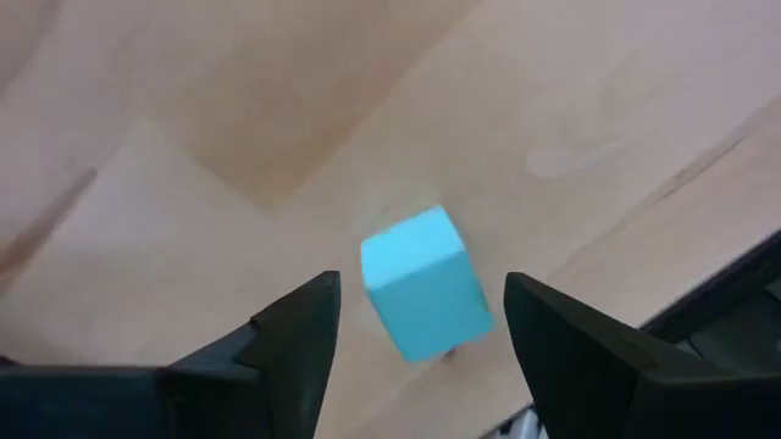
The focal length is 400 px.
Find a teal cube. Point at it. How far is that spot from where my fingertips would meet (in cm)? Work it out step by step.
Where the fingertips would meet: at (429, 292), depth: about 11.0 cm
Teal cube: at (427, 299), depth: about 11.2 cm
Ahead = object depth - fingertip depth = 11.2 - 11.0 = 0.2 cm
Right of the fingertips: about 0.0 cm
Down from the fingertips: about 0.2 cm
Straight-line distance = sqrt(ahead^2 + right^2 + down^2) = sqrt(0.2^2 + 0.0^2 + 0.2^2) = 0.3 cm
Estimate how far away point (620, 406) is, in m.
0.064
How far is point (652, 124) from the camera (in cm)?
12.8
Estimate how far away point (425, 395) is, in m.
0.173
